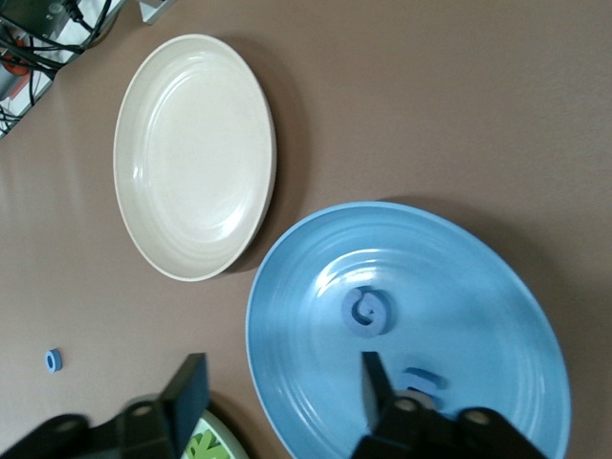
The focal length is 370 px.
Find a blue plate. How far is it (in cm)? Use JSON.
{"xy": [466, 324], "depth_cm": 20.7}
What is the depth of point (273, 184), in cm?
28.4
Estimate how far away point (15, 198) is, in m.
0.576
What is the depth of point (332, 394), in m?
0.261
